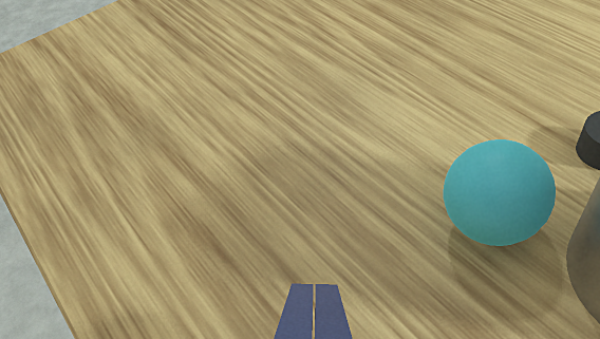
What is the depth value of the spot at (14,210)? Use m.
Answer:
roughly 0.27 m
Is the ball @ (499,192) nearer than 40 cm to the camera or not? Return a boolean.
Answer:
true
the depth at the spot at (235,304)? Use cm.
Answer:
roughly 21 cm
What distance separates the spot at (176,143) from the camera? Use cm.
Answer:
roughly 28 cm
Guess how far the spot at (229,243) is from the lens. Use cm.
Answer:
roughly 23 cm
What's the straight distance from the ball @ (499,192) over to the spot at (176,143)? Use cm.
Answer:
roughly 17 cm
